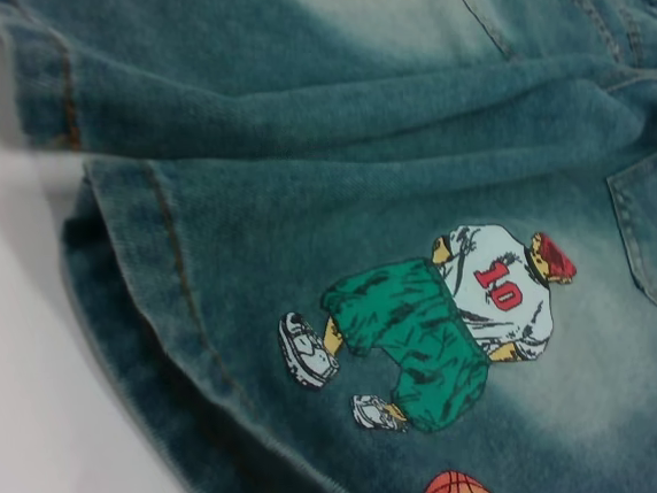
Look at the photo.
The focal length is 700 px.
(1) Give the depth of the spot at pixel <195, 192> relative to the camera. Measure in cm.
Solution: 19.5 centimetres
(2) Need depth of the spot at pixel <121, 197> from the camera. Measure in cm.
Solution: 18.3 centimetres
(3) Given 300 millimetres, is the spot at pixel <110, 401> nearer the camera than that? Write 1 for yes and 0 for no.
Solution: 1
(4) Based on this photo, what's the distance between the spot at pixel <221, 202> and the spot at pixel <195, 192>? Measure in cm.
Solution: 0.9 centimetres
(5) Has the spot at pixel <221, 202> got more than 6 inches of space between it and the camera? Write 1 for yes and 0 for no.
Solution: 1
